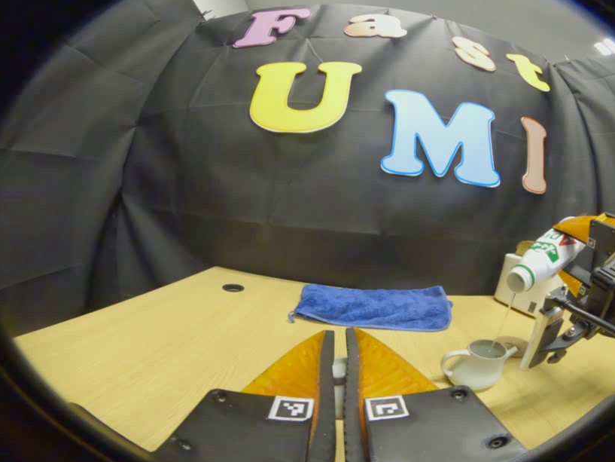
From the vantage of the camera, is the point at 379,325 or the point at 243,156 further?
the point at 243,156

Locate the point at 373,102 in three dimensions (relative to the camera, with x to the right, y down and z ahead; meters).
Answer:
(0.199, -0.471, 0.661)

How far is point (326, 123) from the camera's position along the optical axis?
0.645 meters

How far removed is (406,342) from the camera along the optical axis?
39.4cm

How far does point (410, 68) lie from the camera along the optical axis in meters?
0.637

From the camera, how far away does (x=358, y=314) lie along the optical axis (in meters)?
0.491

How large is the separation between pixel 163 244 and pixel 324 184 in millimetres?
580

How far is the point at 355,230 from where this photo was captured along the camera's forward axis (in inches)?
26.99

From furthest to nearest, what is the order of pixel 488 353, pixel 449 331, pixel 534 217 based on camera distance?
pixel 534 217 → pixel 449 331 → pixel 488 353

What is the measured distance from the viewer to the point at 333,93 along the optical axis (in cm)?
64.1

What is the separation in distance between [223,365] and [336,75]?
0.891 m

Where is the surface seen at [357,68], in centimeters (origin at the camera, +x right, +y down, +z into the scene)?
(14.8, -62.7, 64.3)

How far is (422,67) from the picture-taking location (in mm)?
628

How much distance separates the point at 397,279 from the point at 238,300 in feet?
1.502

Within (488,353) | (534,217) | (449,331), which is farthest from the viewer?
(534,217)

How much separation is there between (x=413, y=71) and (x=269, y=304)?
3.171 ft

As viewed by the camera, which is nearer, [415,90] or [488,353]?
[488,353]

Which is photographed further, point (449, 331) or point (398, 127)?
point (398, 127)

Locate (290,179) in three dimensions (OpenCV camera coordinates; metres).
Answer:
(-0.051, -0.167, 0.693)

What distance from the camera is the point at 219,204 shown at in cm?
70.4

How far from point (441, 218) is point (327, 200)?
0.344 m

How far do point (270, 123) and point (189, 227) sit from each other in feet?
1.455

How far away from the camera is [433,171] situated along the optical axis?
63.7cm
